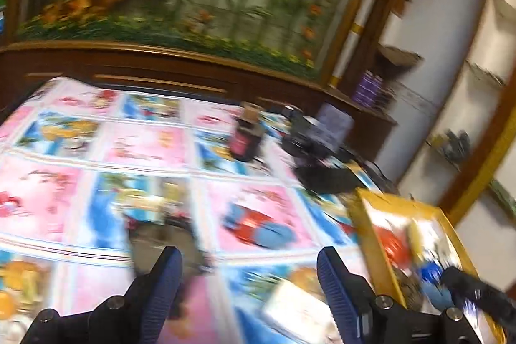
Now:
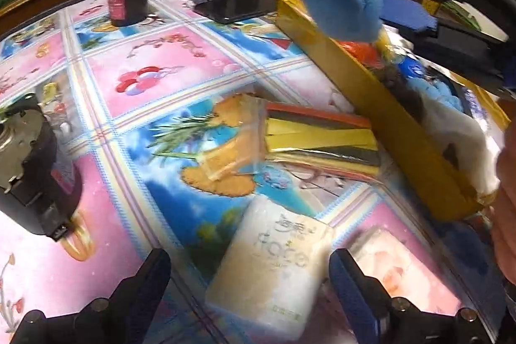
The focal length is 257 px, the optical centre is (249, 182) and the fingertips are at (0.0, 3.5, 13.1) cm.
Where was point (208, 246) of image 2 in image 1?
out of view
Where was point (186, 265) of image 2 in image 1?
out of view
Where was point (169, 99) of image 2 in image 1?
[263, 255]
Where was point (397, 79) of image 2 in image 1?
[412, 288]
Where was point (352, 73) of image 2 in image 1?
[383, 271]
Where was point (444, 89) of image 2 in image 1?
[447, 296]
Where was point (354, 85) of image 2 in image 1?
[380, 281]
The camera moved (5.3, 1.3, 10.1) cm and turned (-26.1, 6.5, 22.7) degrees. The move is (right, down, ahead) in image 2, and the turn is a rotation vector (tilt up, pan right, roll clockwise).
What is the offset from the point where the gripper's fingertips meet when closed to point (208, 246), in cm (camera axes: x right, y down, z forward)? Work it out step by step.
Same point in image 1: out of view, so can't triangulate
Estimated depth ≈ 13.7 cm
Right of the camera = (x - centre x) · depth / focal length = (208 - 249) · 13.7 / 257 = -2.2 cm
Down from the camera = (y - centre y) · depth / focal length = (246 - 182) · 13.7 / 257 = 3.4 cm
Offset = (right, down, depth) - fingertips = (-2.2, 3.4, 13.7) - (0.0, 3.5, 13.1) = (-2.2, -0.1, 0.6) cm
Between the fingers? maybe
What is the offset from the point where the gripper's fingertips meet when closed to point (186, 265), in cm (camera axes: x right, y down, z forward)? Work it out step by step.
Same point in image 1: out of view, so can't triangulate
Estimated depth ≈ 12.9 cm
Right of the camera ≈ -3.4 cm
Down from the camera ≈ 4.4 cm
Offset = (right, down, depth) - fingertips = (-3.4, 4.4, 12.9) - (0.0, 3.5, 13.1) = (-3.4, 0.9, -0.2) cm
Between the fingers? maybe
